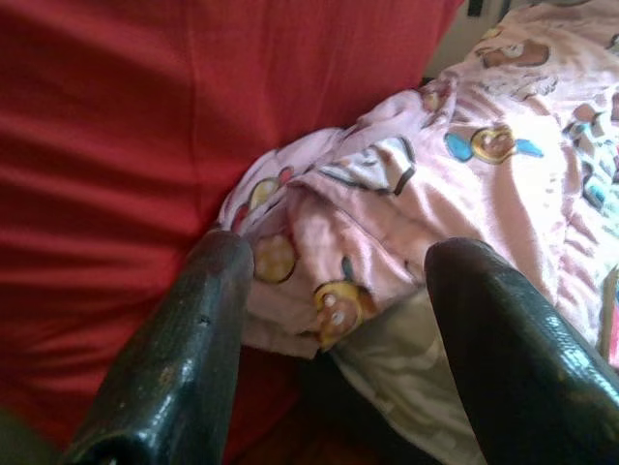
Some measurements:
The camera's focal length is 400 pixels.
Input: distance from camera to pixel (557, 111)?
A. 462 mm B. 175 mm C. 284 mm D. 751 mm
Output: D
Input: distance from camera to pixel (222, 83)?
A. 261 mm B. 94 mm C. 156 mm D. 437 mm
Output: D
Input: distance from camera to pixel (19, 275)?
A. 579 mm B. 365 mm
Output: B
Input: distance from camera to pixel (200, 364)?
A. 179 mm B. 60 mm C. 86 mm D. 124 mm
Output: B
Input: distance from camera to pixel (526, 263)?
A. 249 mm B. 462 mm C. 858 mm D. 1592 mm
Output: B
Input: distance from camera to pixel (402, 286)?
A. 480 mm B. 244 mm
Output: A
